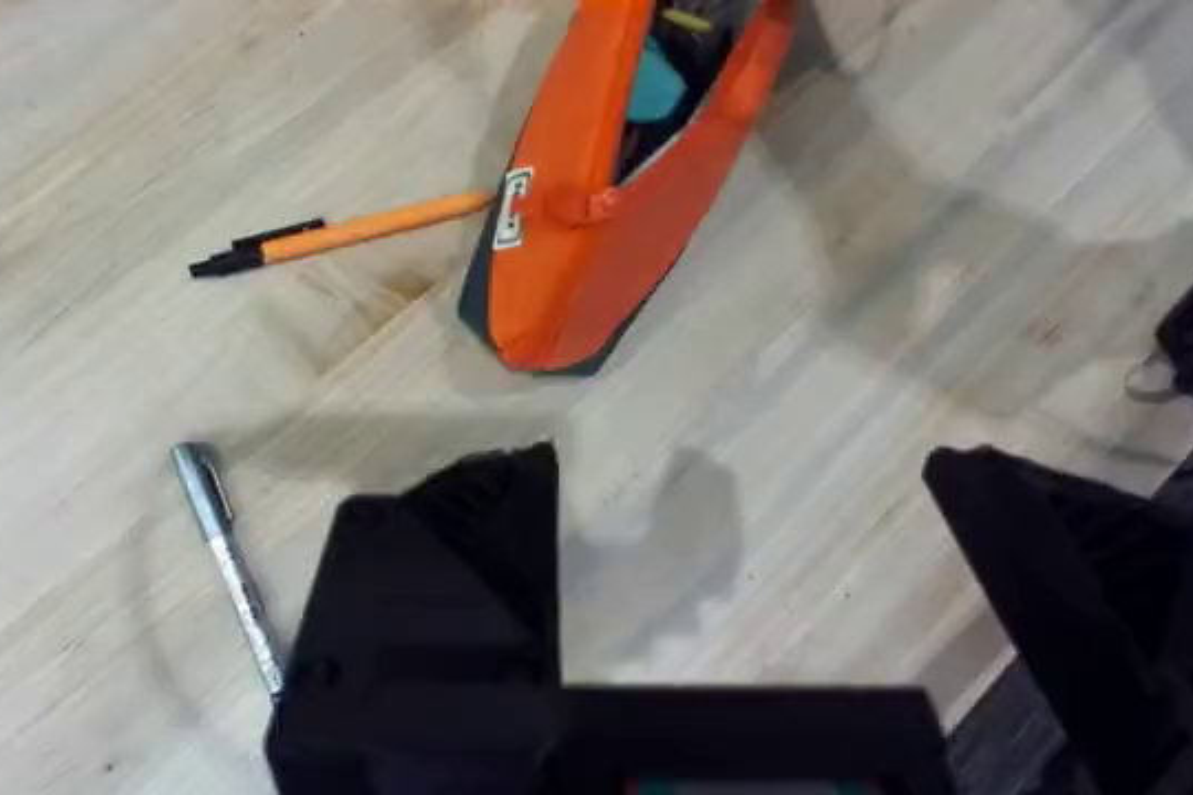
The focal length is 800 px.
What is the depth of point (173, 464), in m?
0.366
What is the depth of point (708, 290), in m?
0.428
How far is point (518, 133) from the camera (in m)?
0.414
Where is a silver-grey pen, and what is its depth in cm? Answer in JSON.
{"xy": [197, 460], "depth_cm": 36.2}
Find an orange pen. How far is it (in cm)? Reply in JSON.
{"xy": [305, 239], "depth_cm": 38.0}
